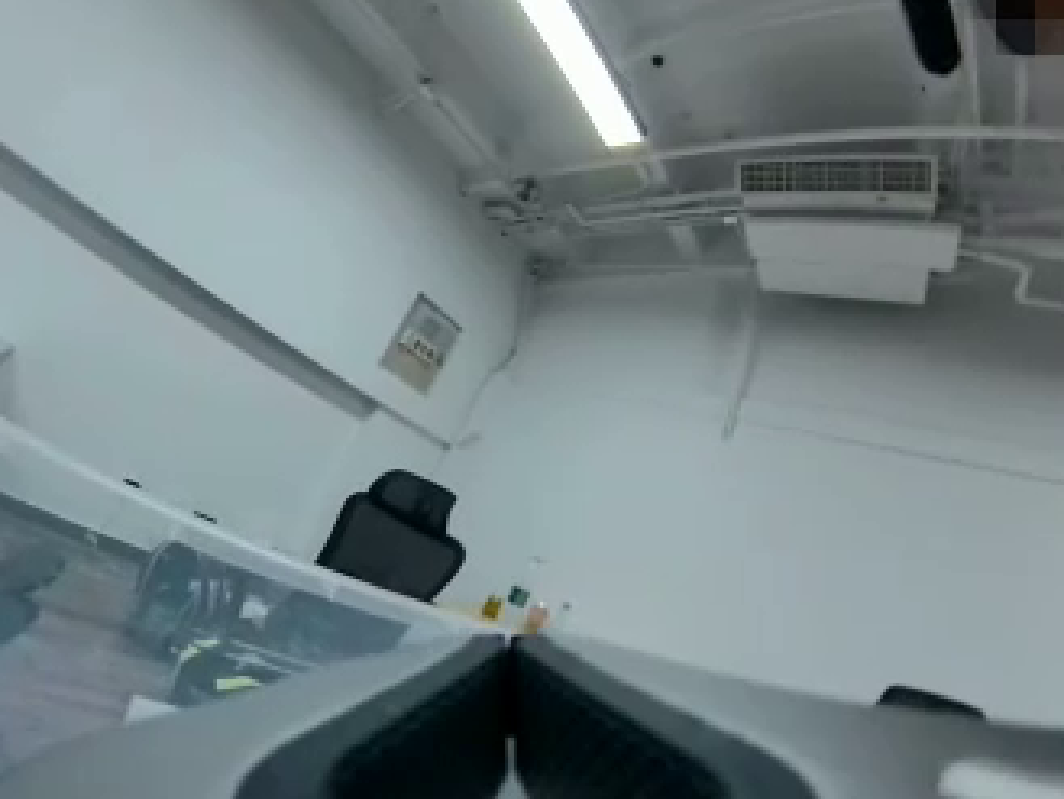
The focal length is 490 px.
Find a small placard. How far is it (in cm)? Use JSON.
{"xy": [422, 338], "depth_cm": 319.3}
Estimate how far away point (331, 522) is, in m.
2.99
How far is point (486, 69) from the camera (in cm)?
253.2
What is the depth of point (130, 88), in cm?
177.4
